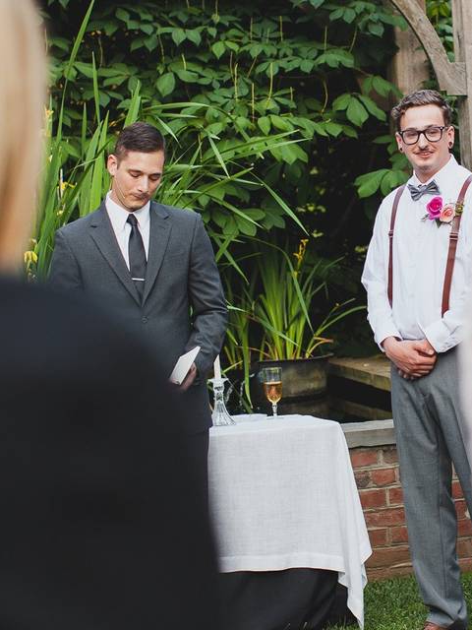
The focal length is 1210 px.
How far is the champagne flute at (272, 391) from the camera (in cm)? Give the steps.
Opposite edges: (270, 366), (273, 417)
Actual size ≈ 21.2 cm
Size in the image = √((273 - 270)² + (417 - 366)²) = 51 px
Depth = focal length · actual size / size in the image = 1210 · 21.2 / 51 = 503.0 cm
